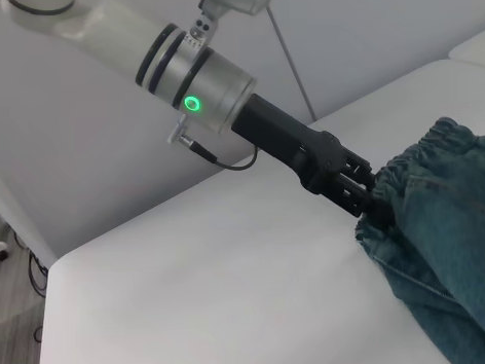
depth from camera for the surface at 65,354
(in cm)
approximately 60.4 cm
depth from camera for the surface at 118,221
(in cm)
approximately 85.6 cm
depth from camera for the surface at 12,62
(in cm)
approximately 74.3 cm
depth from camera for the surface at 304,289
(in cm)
approximately 51.7 cm
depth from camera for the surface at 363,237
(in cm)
approximately 51.6 cm
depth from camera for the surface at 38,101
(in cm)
approximately 76.8 cm
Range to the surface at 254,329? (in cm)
approximately 50.2 cm
